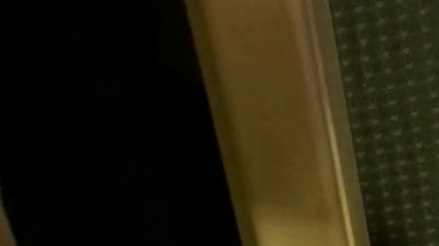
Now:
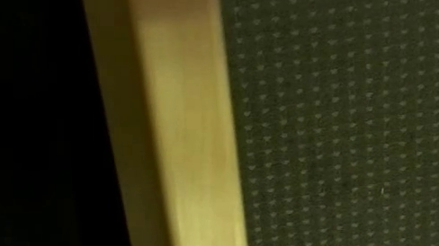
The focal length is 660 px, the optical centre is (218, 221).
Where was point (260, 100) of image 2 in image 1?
out of view
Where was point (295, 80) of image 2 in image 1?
out of view
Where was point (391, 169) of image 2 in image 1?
out of view
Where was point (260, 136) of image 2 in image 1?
out of view
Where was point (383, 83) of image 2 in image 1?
out of view
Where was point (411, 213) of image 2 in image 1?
out of view
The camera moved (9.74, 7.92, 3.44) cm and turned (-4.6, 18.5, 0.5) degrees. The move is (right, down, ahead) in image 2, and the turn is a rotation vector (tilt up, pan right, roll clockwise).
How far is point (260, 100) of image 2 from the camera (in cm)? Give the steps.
Same point in image 1: out of view, so can't triangulate
Depth by eye ~ 88.4 cm
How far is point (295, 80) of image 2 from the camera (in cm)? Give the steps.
Same point in image 1: out of view, so can't triangulate
Depth by eye ~ 87.9 cm
